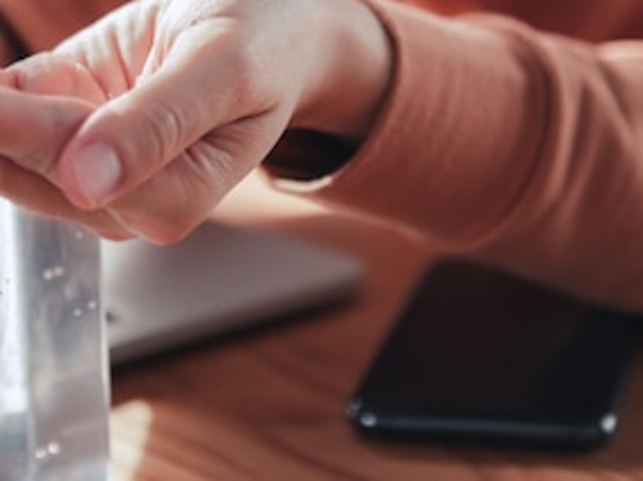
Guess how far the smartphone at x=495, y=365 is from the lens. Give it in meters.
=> 0.722
